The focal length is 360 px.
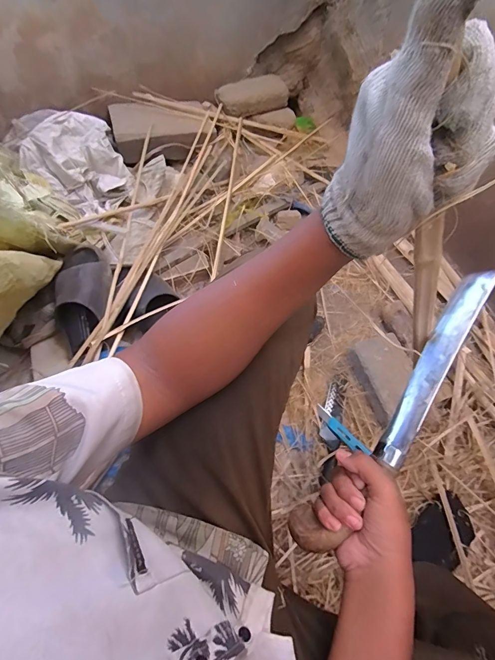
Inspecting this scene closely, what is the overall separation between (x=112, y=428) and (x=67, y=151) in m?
0.898

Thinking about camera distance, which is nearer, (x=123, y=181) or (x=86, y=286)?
(x=86, y=286)

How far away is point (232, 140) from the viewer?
104.3cm

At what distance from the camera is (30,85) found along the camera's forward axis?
916 mm

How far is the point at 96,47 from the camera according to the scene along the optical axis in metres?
0.909

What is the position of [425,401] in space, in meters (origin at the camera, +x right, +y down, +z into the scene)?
(0.200, 0.080, 0.407)

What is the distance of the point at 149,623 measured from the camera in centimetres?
21.5

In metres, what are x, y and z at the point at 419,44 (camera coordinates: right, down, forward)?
(0.081, -0.134, 0.171)

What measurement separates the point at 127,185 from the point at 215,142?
29.7 centimetres

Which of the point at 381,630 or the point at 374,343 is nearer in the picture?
the point at 381,630

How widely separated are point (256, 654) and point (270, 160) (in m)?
1.049

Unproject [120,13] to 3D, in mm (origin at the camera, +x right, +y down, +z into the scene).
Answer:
(-305, -760, 872)

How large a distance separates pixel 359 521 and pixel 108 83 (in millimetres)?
1157

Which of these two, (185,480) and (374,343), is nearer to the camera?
(185,480)

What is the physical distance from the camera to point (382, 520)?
13.24 inches

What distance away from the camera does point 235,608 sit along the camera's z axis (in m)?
0.316

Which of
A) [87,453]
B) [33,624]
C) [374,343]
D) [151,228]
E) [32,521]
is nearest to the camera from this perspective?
[33,624]

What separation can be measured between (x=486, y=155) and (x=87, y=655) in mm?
352

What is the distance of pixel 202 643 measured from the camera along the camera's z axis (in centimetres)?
24.0

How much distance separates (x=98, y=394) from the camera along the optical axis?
273 millimetres

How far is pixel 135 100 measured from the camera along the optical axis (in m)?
1.018

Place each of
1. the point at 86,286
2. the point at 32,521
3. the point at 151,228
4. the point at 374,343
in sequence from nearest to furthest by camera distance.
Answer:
the point at 32,521, the point at 86,286, the point at 374,343, the point at 151,228

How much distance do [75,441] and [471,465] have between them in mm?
738
